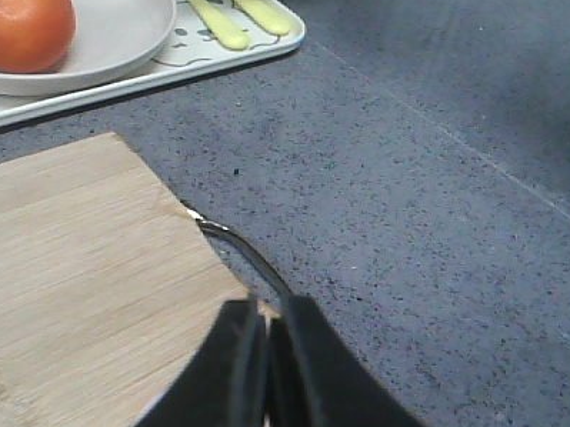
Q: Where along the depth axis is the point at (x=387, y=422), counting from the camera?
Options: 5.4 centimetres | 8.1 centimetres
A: 8.1 centimetres
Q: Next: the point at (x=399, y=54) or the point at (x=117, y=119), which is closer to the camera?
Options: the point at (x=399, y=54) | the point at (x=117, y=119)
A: the point at (x=117, y=119)
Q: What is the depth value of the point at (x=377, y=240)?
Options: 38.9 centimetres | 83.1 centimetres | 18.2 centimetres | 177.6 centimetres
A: 38.9 centimetres
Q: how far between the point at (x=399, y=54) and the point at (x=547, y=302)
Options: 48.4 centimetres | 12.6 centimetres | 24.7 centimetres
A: 24.7 centimetres
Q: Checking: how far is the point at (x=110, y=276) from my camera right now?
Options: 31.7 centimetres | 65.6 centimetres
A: 31.7 centimetres
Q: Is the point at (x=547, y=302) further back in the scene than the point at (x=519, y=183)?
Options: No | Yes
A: No
